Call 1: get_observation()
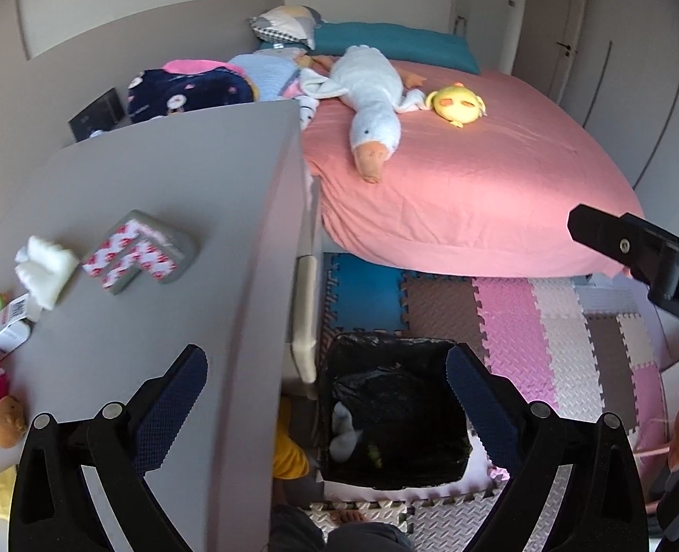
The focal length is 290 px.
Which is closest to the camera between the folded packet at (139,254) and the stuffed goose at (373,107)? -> The folded packet, I think.
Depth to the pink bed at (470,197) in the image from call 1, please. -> Maybe 30.1 inches.
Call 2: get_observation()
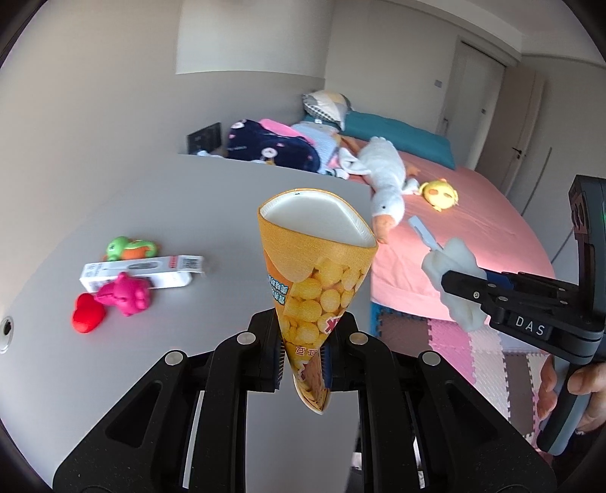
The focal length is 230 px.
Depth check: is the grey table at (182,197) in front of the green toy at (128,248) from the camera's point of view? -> no
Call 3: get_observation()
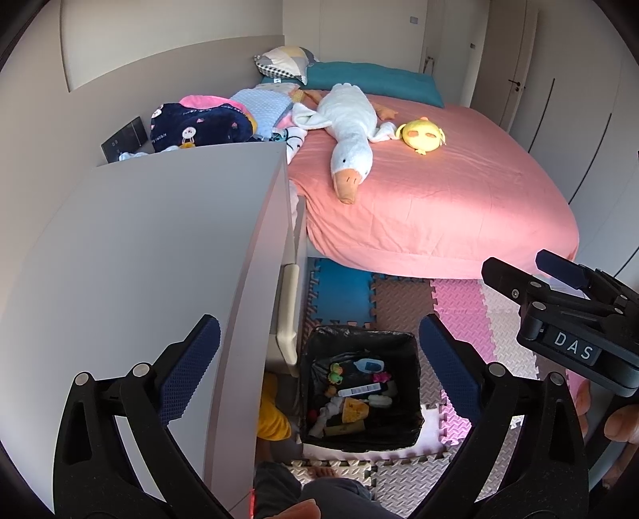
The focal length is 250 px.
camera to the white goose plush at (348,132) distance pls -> 32.1 inches from the camera.
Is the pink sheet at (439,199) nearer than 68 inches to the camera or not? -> yes
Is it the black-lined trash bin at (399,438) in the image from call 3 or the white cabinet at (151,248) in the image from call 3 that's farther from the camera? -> The black-lined trash bin is farther.
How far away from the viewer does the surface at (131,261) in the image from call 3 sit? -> Looks like 8.3 inches.
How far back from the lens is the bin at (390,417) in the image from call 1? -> It's roughly 29.5 inches from the lens.
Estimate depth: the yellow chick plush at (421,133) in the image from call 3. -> I'd estimate 35.0 inches.
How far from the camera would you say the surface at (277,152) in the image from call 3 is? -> The surface at (277,152) in the image from call 3 sits about 13.5 inches away.
